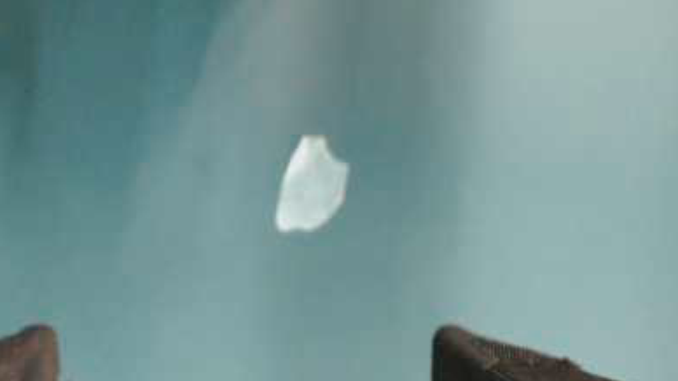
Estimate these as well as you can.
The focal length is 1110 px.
The small pale scrap is roughly 0.5 inches across.
The overall length of the small pale scrap works out to 0.7 inches.
Looking through the camera, the small pale scrap is about 8.2 inches away.
